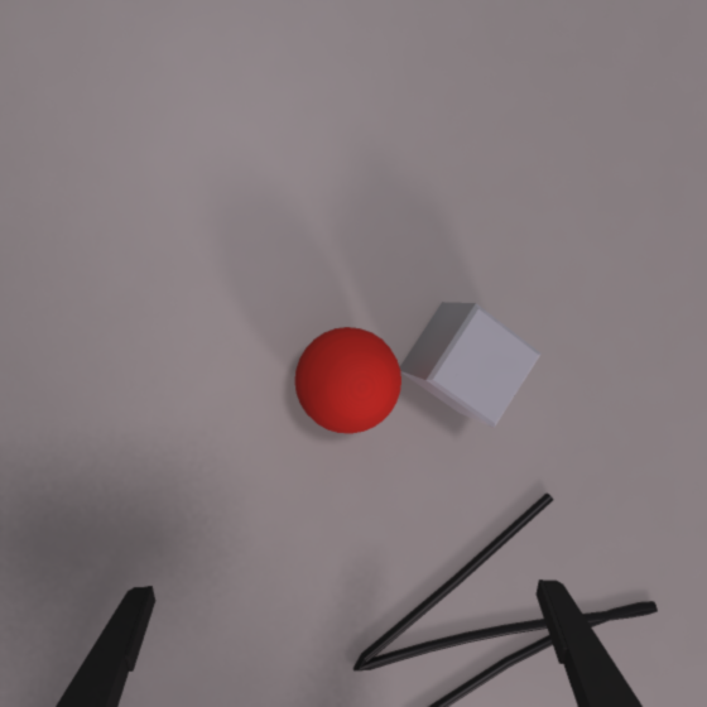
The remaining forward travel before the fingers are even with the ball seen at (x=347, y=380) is 3.1 in.
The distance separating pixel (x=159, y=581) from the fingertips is 4.7 in.
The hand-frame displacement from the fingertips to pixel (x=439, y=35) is 1.4 in right, 3.7 in up and 6.5 in forward.
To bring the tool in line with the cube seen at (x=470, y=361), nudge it right.
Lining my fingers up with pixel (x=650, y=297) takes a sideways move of 5.1 in right.
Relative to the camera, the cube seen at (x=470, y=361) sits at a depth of 8.1 in.
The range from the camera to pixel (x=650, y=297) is 10.2 in.
